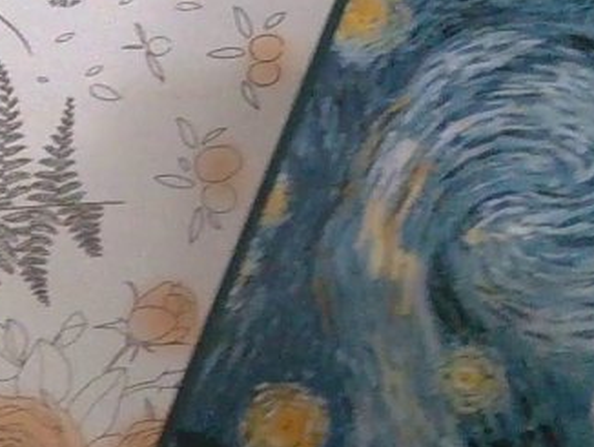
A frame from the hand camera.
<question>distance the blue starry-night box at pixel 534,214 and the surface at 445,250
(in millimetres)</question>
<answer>Roughly 14mm</answer>
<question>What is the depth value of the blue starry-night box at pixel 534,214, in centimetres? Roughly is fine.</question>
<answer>Roughly 11cm</answer>
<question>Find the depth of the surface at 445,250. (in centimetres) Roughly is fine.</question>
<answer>Roughly 11cm</answer>
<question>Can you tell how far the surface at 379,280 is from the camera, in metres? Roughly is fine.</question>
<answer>Roughly 0.11m</answer>
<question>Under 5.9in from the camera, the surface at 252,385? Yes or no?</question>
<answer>Yes</answer>
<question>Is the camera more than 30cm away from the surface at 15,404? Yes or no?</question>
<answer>No</answer>
